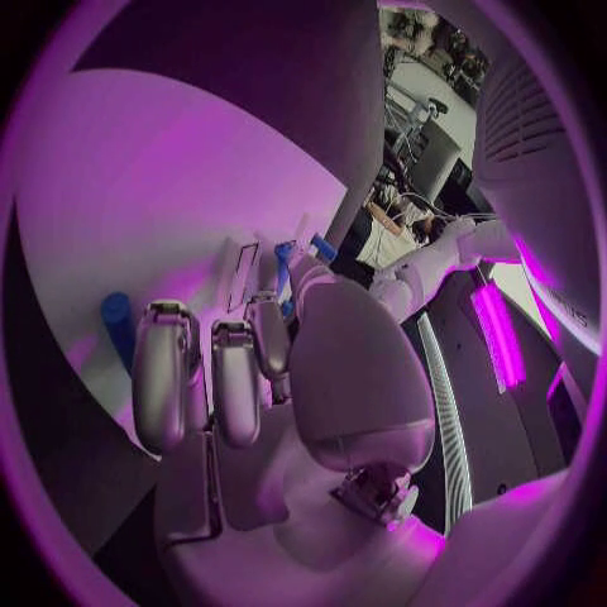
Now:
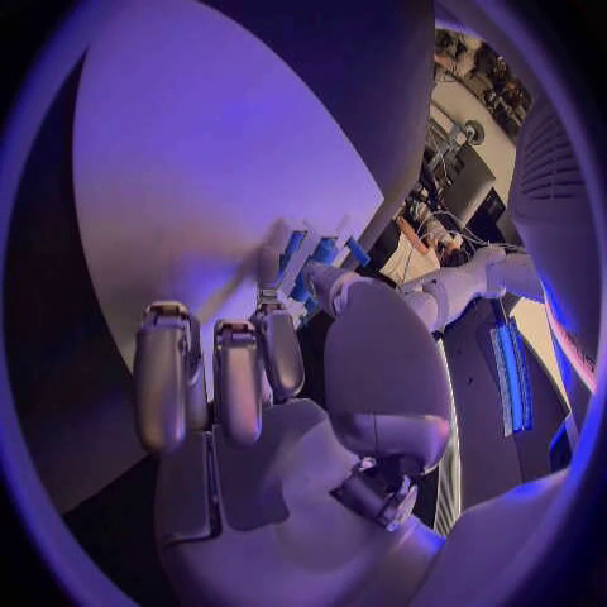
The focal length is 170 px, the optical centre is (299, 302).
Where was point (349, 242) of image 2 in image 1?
[314, 239]
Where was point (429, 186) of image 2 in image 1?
[394, 168]
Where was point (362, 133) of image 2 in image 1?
[308, 132]
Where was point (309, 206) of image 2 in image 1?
[261, 217]
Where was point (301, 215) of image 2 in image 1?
[255, 228]
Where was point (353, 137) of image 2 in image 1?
[299, 138]
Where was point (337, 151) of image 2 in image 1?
[282, 156]
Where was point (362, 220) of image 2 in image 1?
[326, 216]
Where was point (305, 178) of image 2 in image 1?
[251, 192]
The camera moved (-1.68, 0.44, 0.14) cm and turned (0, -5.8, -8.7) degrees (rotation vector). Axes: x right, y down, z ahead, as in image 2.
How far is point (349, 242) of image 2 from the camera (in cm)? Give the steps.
Same point in image 1: (314, 239)
Lens distortion: too large to triangulate
Estimated depth ≈ 26.2 cm
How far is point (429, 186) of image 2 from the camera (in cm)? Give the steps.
Same point in image 1: (394, 168)
Lens distortion: too large to triangulate
Estimated depth ≈ 52.4 cm
